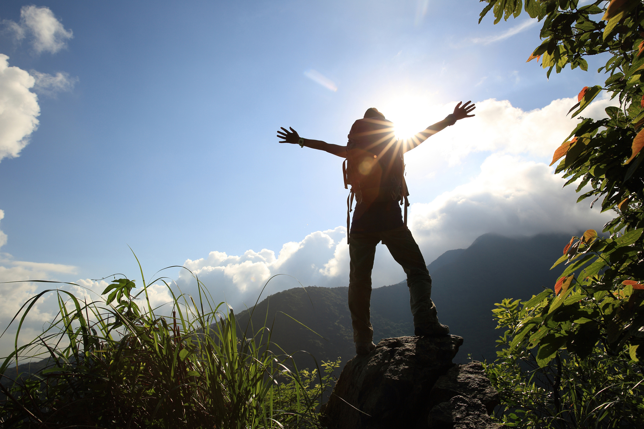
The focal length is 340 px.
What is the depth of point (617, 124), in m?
1.164
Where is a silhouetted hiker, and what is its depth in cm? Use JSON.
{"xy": [382, 215], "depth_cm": 248.4}
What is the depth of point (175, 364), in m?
1.298
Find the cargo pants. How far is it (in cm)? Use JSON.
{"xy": [364, 281], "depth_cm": 244.3}
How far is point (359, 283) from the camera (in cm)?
243.8
